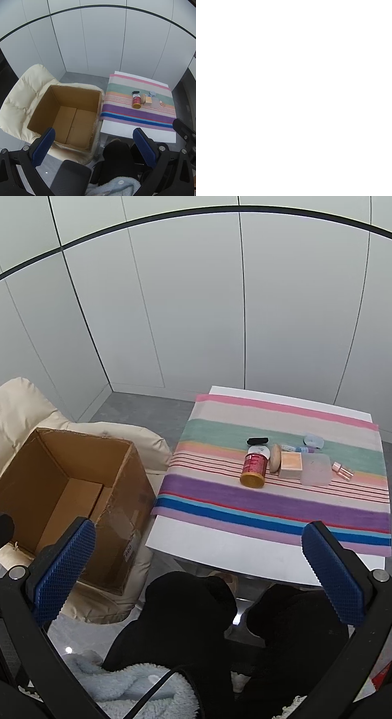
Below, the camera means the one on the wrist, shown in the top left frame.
If I drew a straight line from the cream padded chair at pixel (23, 96) to the spot at (37, 155), how long would it be? (in cm) -> 55.3
Could you check if the gold lid at pixel (136, 106) is closer to the camera than 28 cm? Answer yes or no. -> no
Depth difference? the spot at (124, 38) vs. the cream padded chair at pixel (23, 96). (in cm) -> 37.8
In this picture, how far from the camera is the spot at (15, 122)? (in cm) -> 34.4
Of the spot at (51, 134) and the spot at (37, 155), which one is farther from the camera? -> spot at (51, 134)
Which is the closer of the two, the spot at (82, 132) or the spot at (77, 78)? -> spot at (82, 132)
Report the point-to-point distance between the spot at (77, 78) and the gold lid at pixel (136, 106). (in cm) -> 106.1
How far does the camera sit from the spot at (154, 34)? (in cm) -> 64.2
